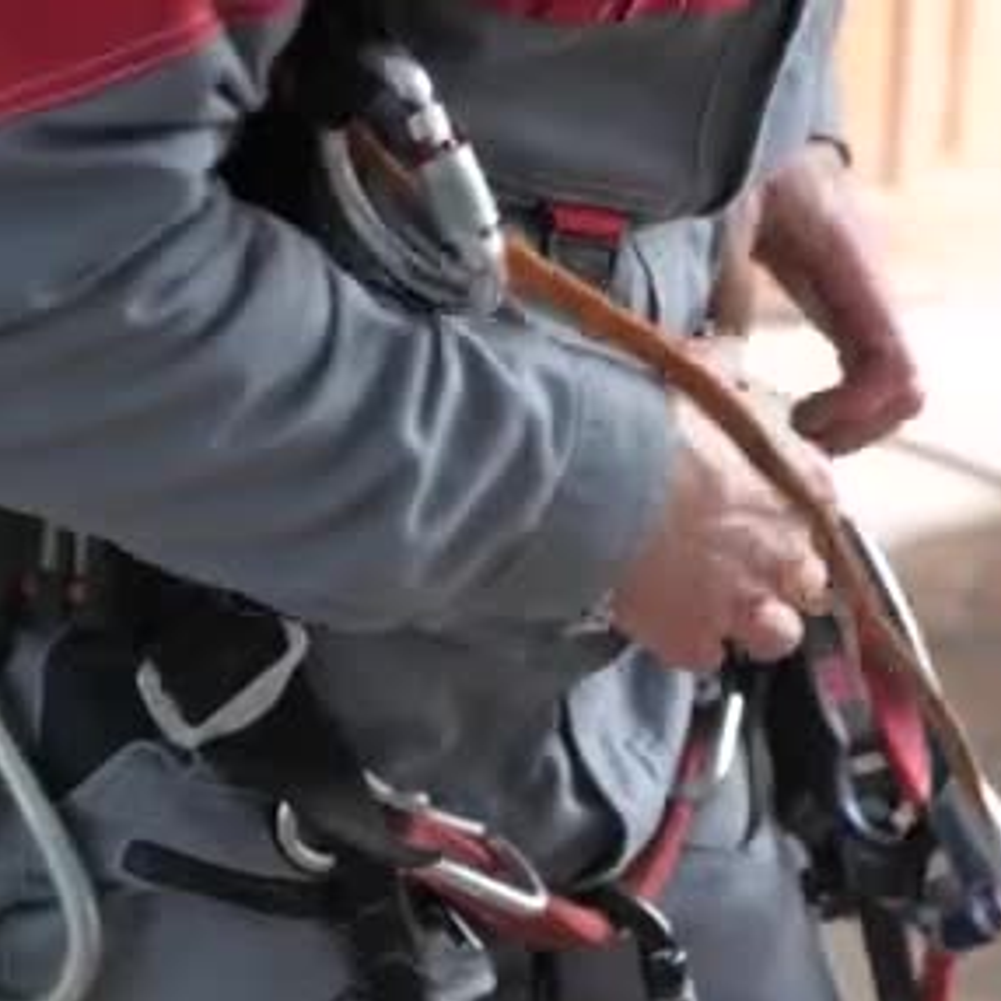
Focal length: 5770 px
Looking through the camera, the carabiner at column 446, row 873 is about 234 centimetres away.
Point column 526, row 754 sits 240 centimetres from the camera.
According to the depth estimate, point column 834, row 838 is 265 centimetres from the camera.
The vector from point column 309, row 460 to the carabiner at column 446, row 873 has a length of 26 centimetres.
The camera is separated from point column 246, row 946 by 234 centimetres.
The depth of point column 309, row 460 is 215 centimetres.
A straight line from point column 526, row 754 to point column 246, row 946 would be 15 centimetres long.
